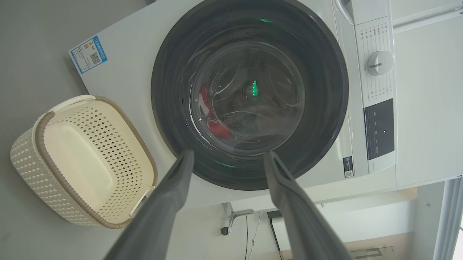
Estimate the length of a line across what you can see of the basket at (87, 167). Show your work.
True size ≈ 23.4 cm
Endpoints: (48, 205), (132, 124)
Size in pixels = √((132 − 48)² + (205 − 124)²) = 117 px
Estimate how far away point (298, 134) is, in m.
0.46
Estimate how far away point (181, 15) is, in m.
0.40
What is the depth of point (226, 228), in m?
1.27
